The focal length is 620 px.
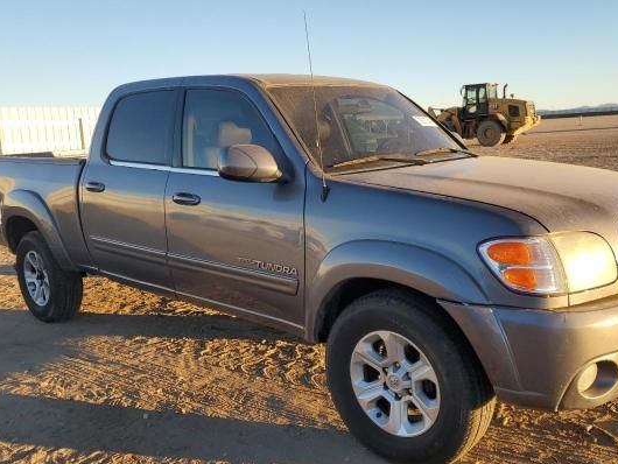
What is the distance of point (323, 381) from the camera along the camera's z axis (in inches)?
153

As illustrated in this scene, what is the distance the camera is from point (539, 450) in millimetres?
2997

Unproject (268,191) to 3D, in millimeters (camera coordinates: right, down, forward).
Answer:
(-216, -217, 3318)

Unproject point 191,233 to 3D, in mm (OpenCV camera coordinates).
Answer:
(-707, 10, 3749)

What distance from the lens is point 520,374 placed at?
96.1 inches

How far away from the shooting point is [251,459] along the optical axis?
306cm

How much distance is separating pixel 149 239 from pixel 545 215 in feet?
8.45

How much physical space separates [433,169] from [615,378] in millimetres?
1405

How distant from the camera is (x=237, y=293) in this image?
11.8ft

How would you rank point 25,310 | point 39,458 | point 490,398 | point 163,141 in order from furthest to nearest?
point 25,310 → point 163,141 → point 39,458 → point 490,398

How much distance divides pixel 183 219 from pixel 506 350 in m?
2.14

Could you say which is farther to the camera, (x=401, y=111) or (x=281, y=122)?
(x=401, y=111)

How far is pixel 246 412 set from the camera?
3.55 metres

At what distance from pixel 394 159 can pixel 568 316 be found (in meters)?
1.50

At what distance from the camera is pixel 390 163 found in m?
3.47

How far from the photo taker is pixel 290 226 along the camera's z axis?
3.20 meters

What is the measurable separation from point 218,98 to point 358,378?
1.94m

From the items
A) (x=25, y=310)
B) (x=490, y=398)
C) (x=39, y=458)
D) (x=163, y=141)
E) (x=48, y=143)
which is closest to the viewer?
(x=490, y=398)

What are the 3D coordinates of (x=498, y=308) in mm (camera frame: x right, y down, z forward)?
(757, 305, 2435)

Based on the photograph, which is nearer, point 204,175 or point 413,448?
point 413,448

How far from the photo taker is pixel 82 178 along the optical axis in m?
4.67

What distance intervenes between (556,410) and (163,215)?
255 cm

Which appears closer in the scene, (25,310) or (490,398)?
(490,398)
